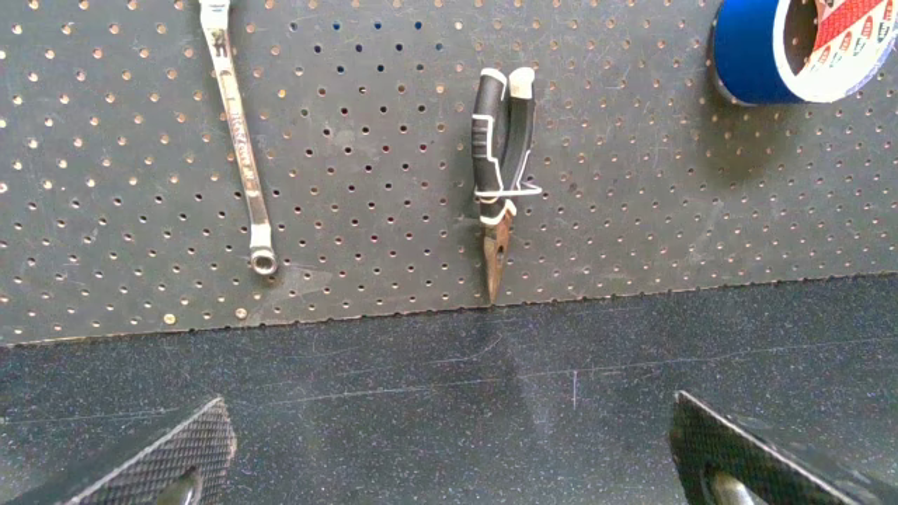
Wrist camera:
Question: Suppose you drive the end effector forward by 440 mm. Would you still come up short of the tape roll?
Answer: no

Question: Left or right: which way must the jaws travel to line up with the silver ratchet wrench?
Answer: left

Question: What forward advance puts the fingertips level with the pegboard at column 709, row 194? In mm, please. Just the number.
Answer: 286

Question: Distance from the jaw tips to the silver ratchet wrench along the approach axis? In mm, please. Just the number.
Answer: 208

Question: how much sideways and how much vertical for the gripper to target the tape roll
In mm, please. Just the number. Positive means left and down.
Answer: [-243, -60]

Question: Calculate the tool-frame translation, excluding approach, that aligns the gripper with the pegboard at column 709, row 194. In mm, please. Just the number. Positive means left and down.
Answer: [-196, 45]

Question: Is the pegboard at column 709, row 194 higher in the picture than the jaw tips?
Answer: yes

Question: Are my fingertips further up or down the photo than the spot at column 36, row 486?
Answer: up

